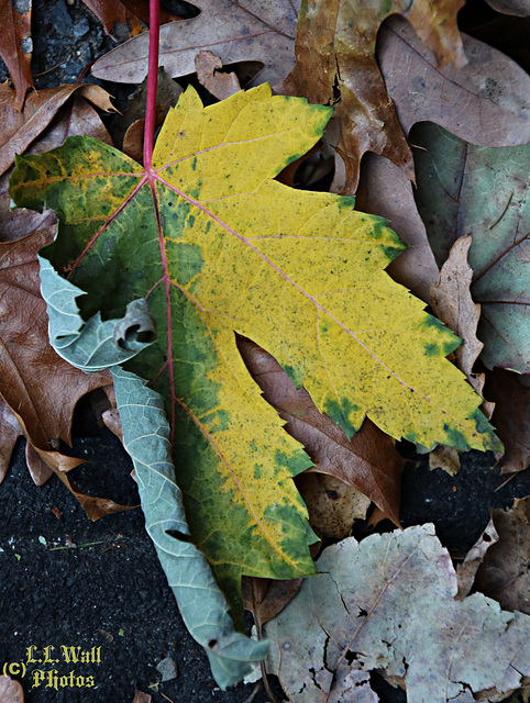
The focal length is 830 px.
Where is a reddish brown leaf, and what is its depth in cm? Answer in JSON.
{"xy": [328, 438], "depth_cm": 17.4}
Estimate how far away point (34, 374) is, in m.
0.18
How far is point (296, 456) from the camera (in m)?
0.17
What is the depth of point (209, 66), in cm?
17.9
